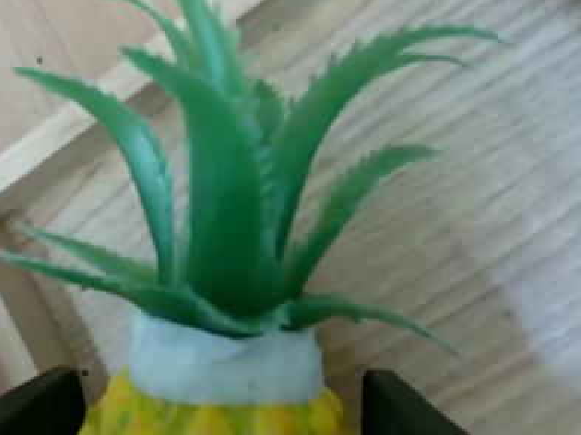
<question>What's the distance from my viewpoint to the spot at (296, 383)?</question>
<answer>9.8 centimeters</answer>
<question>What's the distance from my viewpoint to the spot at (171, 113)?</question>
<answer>14.6 centimeters</answer>
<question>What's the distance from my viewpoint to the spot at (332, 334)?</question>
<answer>13.5 centimeters</answer>
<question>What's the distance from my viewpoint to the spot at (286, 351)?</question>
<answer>9.8 centimeters</answer>
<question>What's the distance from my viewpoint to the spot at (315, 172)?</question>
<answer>13.8 centimeters</answer>
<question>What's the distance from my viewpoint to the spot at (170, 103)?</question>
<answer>14.5 centimeters</answer>
